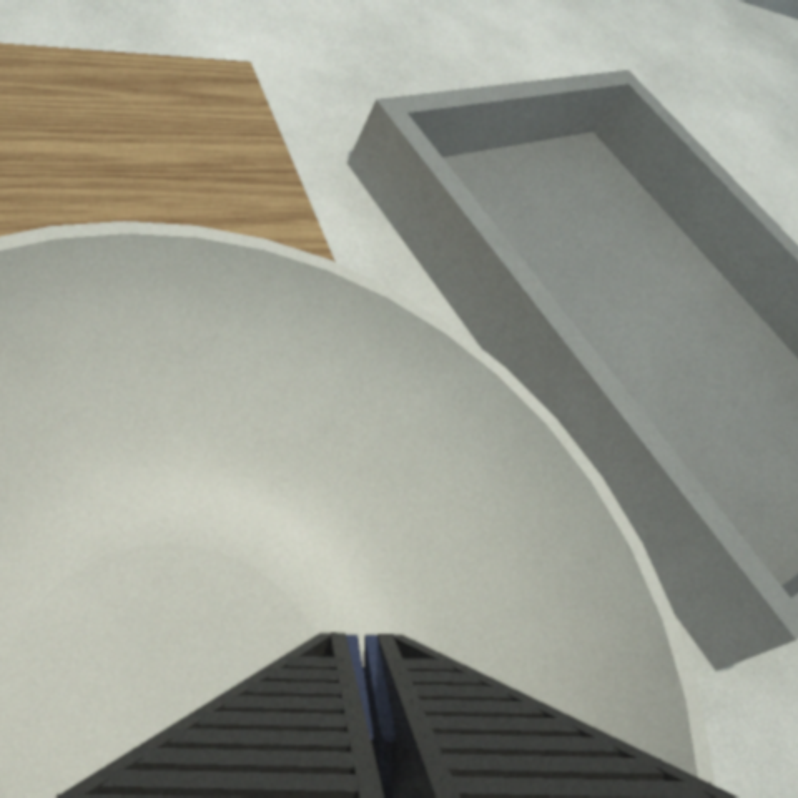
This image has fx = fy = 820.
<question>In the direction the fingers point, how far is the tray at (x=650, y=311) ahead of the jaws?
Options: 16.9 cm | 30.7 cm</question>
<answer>16.9 cm</answer>
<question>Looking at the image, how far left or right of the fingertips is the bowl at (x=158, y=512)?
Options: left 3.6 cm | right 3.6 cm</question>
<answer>left 3.6 cm</answer>
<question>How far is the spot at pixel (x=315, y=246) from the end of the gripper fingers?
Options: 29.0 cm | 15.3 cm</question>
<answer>15.3 cm</answer>
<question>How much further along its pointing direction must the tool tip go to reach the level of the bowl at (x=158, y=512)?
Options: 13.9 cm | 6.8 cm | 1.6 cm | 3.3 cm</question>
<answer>6.8 cm</answer>
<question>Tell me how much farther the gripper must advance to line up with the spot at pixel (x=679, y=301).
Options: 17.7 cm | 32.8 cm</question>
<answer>17.7 cm</answer>
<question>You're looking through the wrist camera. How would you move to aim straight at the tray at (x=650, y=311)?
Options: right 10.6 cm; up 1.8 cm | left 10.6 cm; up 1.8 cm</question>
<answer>right 10.6 cm; up 1.8 cm</answer>
